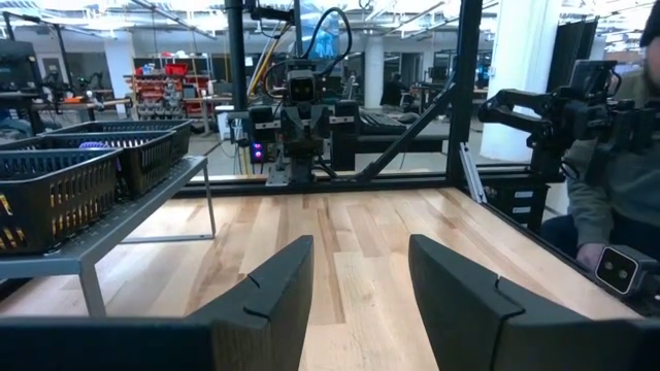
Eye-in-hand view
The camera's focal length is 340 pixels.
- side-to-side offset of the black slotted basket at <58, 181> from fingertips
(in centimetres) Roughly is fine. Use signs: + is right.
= -20
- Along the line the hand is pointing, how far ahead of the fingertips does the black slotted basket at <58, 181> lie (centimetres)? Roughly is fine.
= 12
